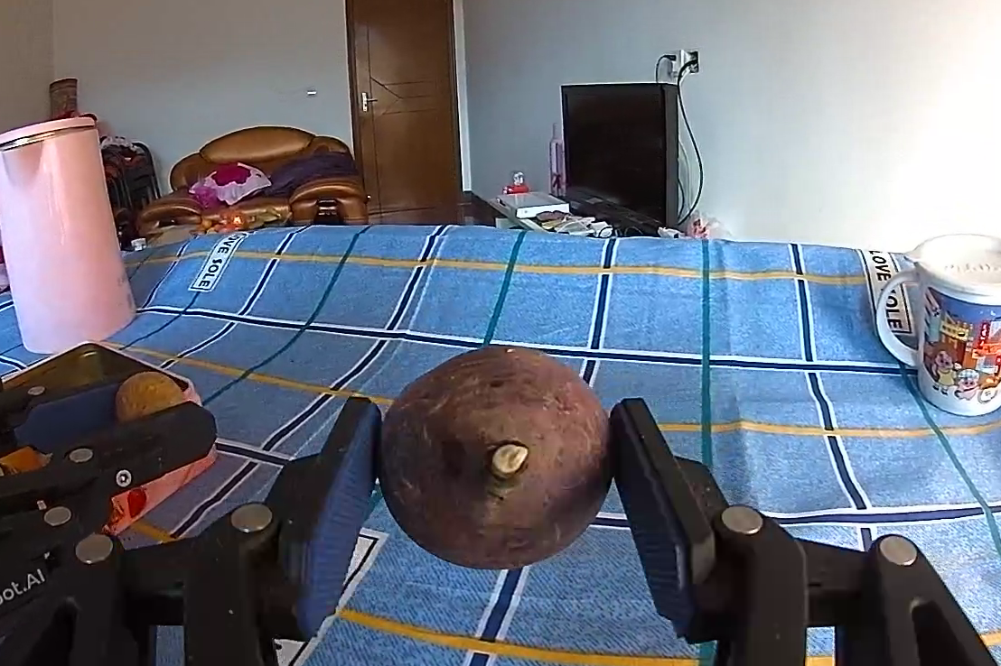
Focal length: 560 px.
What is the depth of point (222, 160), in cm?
354.0
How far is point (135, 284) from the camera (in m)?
0.54
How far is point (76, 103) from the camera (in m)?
3.38
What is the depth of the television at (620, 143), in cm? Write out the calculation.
Physical span ≈ 41.5 cm
Edge pixels: (620, 84), (621, 207)
Apparent span = √((621 - 620)² + (207 - 84)²) = 123 px
Distance from the camera = focal length × physical span / apparent span = 560 × 41.5 / 123 = 188.9 cm
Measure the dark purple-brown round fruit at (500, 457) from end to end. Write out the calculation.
Physical span ≈ 4.3 cm
Edge pixels: (380, 457), (608, 457)
Apparent span = 608 - 380 = 228 px
